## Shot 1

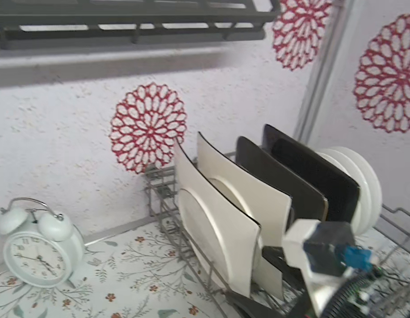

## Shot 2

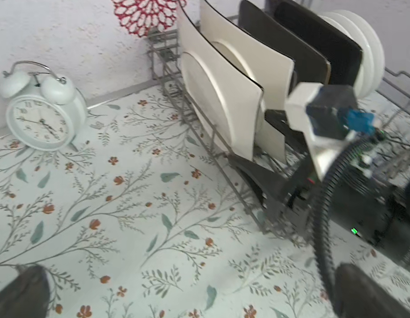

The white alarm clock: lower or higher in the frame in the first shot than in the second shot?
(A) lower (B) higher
(A)
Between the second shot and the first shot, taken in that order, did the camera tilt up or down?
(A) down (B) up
(B)
